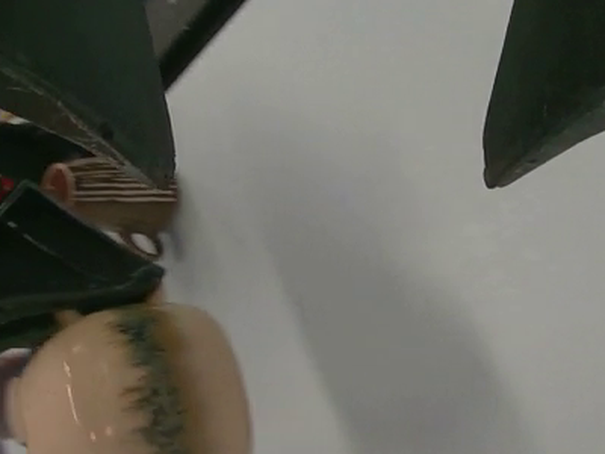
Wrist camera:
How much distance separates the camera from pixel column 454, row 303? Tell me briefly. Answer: I'd say 33.3 centimetres.
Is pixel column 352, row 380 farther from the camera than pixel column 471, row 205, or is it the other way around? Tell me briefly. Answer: Pixel column 352, row 380.
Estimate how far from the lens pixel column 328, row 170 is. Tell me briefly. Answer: That's 39.0 centimetres.
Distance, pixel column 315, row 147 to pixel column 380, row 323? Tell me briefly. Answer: I get 12.4 centimetres.
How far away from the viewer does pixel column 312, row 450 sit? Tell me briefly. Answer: The depth is 39.9 centimetres.
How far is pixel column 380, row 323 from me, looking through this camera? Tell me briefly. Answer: Pixel column 380, row 323 sits about 36.5 centimetres away.
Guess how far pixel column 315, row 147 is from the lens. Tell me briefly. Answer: Around 39.7 centimetres.
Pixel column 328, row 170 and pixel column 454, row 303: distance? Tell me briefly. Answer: It comes to 12.0 centimetres.
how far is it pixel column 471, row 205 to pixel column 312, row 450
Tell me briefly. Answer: It's about 20.0 centimetres.
